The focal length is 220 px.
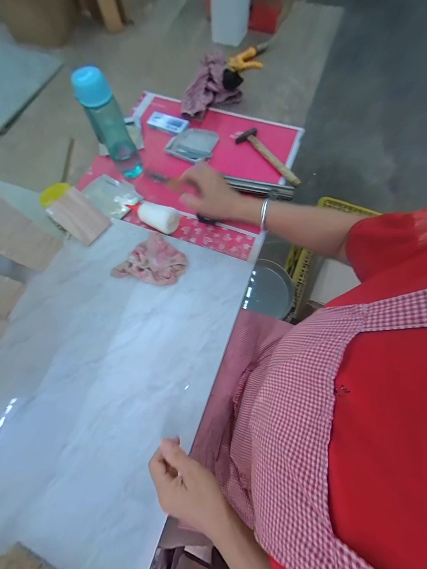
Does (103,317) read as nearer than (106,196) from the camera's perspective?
Yes

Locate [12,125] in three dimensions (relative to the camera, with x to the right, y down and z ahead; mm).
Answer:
(-656, -520, 710)

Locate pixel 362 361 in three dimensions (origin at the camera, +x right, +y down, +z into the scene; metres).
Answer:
(0.133, 0.069, 0.194)

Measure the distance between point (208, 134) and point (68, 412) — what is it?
808 millimetres

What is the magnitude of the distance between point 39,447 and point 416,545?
54.2 centimetres

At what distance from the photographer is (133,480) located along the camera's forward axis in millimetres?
399

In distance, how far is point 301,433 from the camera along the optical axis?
210mm

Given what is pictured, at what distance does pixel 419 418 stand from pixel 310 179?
170.9 centimetres

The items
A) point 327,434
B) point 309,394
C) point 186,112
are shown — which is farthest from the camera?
point 186,112

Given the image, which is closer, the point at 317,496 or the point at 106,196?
the point at 317,496

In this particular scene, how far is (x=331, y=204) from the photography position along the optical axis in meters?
1.070

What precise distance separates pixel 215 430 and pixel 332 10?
1.808 m

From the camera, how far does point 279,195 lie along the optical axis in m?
0.579

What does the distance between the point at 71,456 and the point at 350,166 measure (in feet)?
6.505

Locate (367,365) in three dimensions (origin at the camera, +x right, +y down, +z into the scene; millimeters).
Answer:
(134, 71, 190)

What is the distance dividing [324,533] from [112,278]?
0.521 meters

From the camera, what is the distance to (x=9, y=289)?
0.476 metres

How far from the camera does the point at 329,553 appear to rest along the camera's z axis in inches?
5.92

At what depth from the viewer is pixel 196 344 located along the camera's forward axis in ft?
1.532

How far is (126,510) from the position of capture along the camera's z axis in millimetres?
385

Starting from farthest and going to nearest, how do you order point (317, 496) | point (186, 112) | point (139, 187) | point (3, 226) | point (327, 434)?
point (186, 112) > point (139, 187) > point (3, 226) > point (327, 434) > point (317, 496)

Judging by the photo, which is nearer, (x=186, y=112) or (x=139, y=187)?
(x=139, y=187)

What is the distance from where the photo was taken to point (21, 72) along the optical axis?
77.1 centimetres
